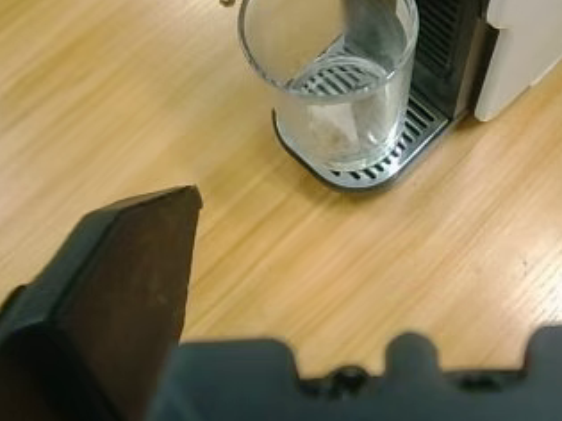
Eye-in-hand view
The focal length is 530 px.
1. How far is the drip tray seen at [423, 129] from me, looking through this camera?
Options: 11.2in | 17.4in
11.2in
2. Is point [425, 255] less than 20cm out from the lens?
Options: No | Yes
No
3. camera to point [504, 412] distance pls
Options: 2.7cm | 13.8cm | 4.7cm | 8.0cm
4.7cm
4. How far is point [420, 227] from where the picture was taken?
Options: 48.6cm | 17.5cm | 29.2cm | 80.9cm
29.2cm
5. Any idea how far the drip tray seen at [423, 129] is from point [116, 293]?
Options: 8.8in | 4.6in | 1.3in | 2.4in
8.8in
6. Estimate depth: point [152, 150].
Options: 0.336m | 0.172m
0.336m
